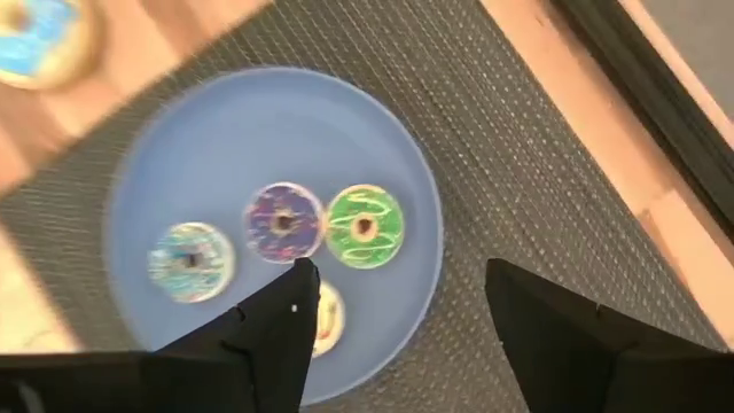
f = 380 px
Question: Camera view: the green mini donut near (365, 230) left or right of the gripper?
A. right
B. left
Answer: B.

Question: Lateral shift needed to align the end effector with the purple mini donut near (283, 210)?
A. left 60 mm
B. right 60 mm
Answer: A.

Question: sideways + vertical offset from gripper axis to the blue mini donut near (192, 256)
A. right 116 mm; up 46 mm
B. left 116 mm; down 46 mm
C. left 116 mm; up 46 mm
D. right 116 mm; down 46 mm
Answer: B.

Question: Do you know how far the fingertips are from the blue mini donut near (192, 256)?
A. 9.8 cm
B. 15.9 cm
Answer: B.

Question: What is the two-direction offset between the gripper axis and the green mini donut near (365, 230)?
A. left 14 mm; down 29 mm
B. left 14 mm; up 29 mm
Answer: A.

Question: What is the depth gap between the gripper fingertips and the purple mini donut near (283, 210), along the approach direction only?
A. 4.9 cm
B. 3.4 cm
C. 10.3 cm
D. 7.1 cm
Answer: C.

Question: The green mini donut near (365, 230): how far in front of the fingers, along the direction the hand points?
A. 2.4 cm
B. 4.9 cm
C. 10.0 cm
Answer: C.

